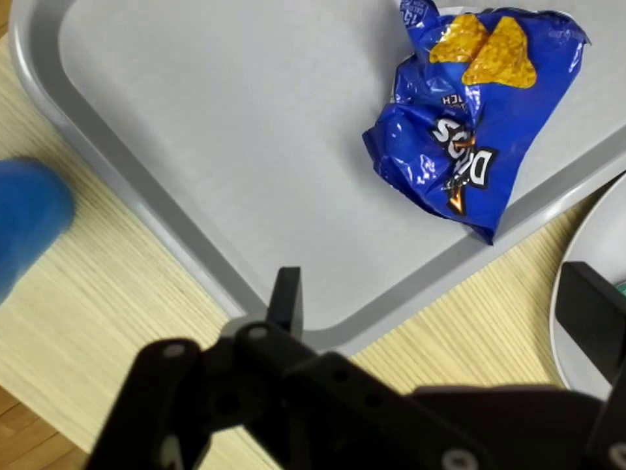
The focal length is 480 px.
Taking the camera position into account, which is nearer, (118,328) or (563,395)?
(563,395)

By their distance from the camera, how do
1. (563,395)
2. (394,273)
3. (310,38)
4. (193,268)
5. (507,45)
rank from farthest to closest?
(394,273) > (193,268) > (310,38) > (507,45) > (563,395)

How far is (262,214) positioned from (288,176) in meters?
0.032

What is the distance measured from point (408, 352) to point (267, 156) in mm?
183

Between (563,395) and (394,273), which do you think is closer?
(563,395)

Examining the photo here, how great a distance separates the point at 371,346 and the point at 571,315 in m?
0.228

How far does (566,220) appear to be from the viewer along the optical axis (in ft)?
1.099

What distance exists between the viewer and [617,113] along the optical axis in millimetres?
310

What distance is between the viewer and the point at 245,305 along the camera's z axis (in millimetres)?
335

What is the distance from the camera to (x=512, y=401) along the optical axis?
88mm

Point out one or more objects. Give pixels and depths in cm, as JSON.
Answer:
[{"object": "grey round plate", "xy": [610, 241], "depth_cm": 33.8}, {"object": "grey tray", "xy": [232, 117], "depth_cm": 30.6}]

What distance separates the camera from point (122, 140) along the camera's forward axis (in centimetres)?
30.9

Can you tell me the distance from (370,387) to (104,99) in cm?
28.0

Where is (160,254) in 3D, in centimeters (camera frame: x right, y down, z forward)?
(-10.5, 1.4, 33.6)

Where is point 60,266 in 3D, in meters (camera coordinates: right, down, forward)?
(-0.172, 0.021, 0.337)

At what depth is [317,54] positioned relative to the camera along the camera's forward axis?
296 millimetres

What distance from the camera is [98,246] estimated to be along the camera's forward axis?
334 millimetres

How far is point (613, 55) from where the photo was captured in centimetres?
29.9
